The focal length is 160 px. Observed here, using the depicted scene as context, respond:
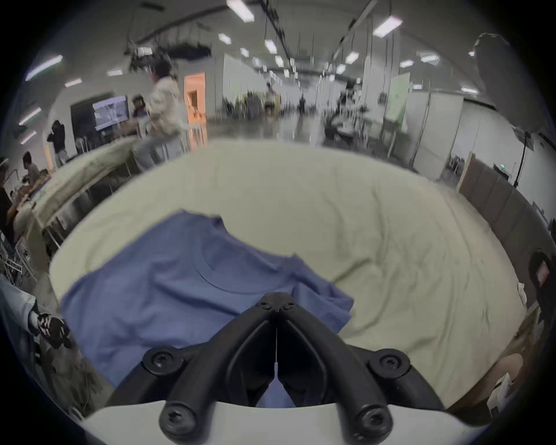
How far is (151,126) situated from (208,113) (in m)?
6.154

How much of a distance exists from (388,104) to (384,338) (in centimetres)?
488.4

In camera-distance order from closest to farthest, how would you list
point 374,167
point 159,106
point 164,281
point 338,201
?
point 164,281 → point 338,201 → point 374,167 → point 159,106

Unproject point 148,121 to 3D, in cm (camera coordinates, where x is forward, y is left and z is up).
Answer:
(87.7, 104.5, 81.9)

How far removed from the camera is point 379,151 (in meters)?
3.405

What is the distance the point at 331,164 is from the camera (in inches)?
25.33

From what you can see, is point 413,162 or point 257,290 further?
point 413,162

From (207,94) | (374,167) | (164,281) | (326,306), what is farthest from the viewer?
(207,94)

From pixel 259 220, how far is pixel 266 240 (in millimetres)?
56

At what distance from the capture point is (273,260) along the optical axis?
0.781 feet

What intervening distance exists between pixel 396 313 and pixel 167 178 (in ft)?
2.285

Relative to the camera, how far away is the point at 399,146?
3.003 meters

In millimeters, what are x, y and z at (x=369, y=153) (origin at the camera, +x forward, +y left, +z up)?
(3017, -1996, 1521)

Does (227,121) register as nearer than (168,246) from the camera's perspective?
No

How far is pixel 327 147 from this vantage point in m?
2.940

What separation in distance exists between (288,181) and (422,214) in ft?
1.539

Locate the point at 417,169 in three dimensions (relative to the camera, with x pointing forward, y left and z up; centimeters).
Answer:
(241.5, -279.3, 107.9)

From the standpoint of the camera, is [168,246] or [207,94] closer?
[168,246]

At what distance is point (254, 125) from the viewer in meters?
4.521

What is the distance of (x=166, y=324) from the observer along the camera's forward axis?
0.150m

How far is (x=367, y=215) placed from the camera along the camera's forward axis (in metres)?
0.368

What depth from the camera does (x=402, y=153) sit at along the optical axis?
288.9cm

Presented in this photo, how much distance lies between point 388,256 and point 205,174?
54.9 centimetres
